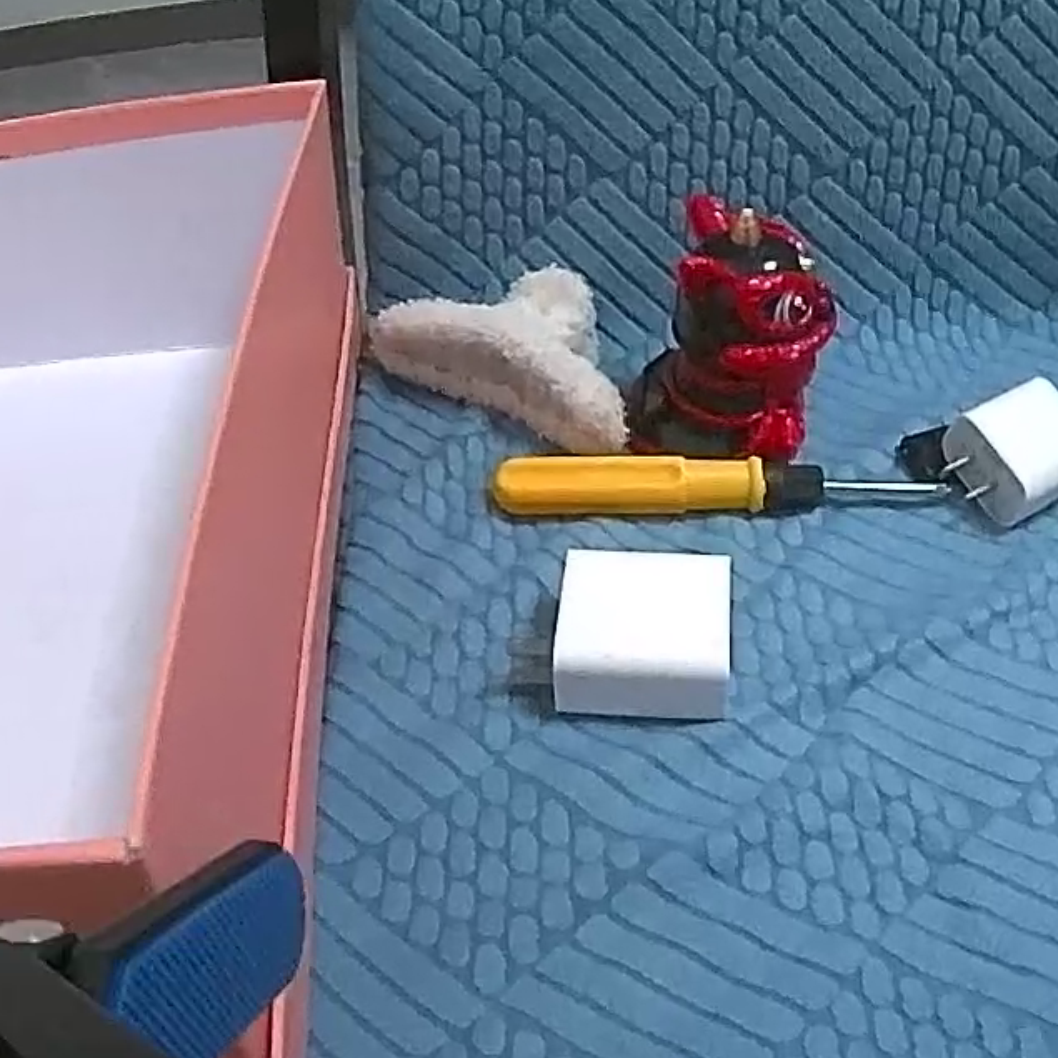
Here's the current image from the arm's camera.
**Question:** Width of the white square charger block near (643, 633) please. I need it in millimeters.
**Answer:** It's about 51 millimeters across.

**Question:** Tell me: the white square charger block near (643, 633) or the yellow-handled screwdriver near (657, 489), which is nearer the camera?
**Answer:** The white square charger block is nearer.

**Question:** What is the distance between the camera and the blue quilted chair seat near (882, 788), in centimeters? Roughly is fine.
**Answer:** Looks like 37 centimeters.

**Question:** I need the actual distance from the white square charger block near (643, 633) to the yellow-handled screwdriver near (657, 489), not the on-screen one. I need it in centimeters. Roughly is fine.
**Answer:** It's about 8 centimeters.

